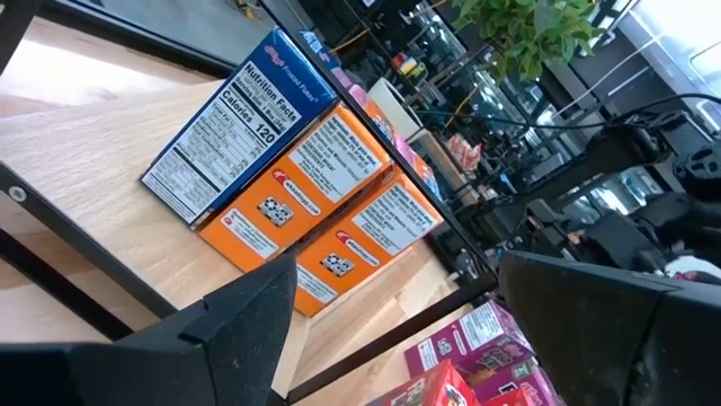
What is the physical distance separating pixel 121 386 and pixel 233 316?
26 mm

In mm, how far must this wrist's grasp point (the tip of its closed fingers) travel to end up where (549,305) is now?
42

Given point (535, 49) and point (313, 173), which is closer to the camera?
point (313, 173)

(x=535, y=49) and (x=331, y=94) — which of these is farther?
(x=535, y=49)

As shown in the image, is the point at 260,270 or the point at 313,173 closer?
the point at 260,270

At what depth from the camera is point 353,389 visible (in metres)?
0.361

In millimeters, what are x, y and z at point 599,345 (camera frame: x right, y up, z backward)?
(43, -26, -66)

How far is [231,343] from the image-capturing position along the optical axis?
7.0 centimetres

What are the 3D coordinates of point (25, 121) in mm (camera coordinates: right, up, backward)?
(-167, 41, -178)

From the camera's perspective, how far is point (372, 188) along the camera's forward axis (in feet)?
0.655

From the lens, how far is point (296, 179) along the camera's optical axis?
0.623ft

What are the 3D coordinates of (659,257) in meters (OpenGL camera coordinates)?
(0.294, -0.054, -0.358)

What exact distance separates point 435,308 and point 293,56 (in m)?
0.127

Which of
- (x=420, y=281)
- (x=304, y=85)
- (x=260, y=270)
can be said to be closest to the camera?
(x=260, y=270)

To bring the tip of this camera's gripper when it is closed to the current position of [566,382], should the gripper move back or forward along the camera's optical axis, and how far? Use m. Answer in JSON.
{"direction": "back", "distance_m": 0.032}

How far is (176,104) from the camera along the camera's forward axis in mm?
279

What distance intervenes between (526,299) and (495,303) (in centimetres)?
32.8

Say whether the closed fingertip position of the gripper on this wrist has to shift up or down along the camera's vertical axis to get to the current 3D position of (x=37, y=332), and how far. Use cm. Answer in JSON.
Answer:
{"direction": "down", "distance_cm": 4.4}

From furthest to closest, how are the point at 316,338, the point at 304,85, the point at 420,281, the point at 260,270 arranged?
the point at 420,281
the point at 316,338
the point at 304,85
the point at 260,270

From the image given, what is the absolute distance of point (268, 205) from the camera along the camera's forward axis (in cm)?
20.1

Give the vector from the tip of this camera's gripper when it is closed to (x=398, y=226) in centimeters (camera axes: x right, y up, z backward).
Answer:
(0.9, 0.7, -9.1)

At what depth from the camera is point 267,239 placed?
0.213 m

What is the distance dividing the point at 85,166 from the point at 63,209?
0.102 feet

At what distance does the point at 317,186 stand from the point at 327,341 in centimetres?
23.0

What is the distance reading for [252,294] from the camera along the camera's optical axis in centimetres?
7.9

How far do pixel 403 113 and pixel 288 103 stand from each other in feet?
1.266

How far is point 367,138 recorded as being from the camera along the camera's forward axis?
0.576 feet
